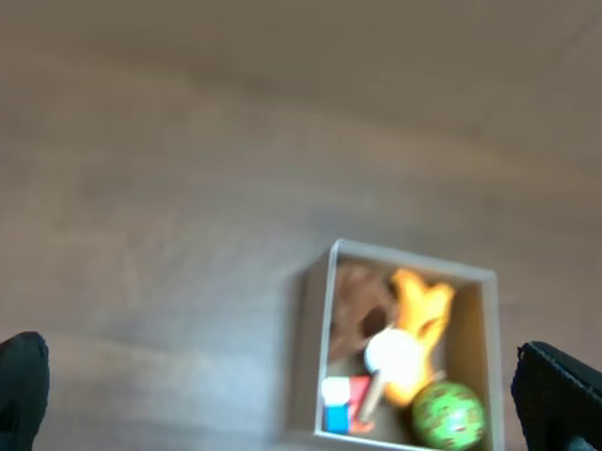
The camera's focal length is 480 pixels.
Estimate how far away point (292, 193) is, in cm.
63.0
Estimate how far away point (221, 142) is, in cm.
63.6
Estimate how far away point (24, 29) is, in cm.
61.0
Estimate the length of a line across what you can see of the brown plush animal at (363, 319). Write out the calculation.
Real size ≈ 9.2 cm
Edges: (360, 351), (369, 267)
Apparent size = √((369 - 360)² + (351 - 267)²) = 84 px
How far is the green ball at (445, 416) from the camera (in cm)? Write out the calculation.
Real size ≈ 6.9 cm
Edges: (412, 416), (484, 416)
Apparent size = 484 - 412 = 72 px
Distance from the camera = focal length × real size / apparent size = 480 × 6.9 / 72 = 46.0 cm
